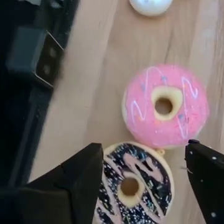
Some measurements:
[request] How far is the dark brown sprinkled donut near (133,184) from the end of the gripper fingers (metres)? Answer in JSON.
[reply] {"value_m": 0.080}
